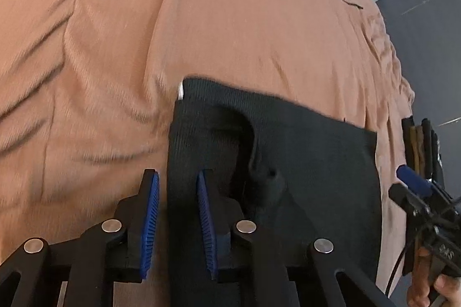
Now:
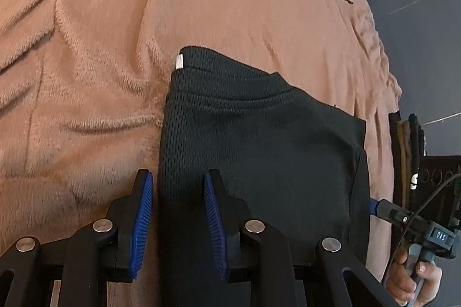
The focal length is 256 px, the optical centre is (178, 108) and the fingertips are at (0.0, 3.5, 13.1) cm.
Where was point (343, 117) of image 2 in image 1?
[352, 130]
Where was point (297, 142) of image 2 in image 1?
[304, 158]
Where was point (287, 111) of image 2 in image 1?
[291, 130]
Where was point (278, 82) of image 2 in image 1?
[280, 102]
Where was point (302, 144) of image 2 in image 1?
[309, 159]
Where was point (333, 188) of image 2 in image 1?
[342, 202]
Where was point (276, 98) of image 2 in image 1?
[278, 118]
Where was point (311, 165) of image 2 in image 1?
[319, 182]
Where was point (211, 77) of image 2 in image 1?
[211, 105]
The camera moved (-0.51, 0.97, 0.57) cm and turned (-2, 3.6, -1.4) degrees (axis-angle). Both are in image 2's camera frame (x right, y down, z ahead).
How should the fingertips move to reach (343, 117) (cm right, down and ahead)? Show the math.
In image 1: (352, 130)
Lens distortion: too large to triangulate
Estimated depth ≈ 21.1 cm
Right of the camera ≈ 16.1 cm
Down from the camera ≈ 0.9 cm
From the fingertips = (right, down, depth) - fingertips = (16.1, 0.9, 21.1) - (0.0, 3.5, 13.1) = (16.1, -2.6, 8.0) cm
Between the fingers? no
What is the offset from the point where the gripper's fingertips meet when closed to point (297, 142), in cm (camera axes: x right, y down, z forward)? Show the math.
In image 1: (304, 158)
Lens distortion: too large to triangulate
Estimated depth ≈ 16.5 cm
Right of the camera ≈ 8.4 cm
Down from the camera ≈ 2.4 cm
From the fingertips = (right, down, depth) - fingertips = (8.4, 2.4, 16.5) - (0.0, 3.5, 13.1) = (8.4, -1.1, 3.4) cm
Between the fingers? no
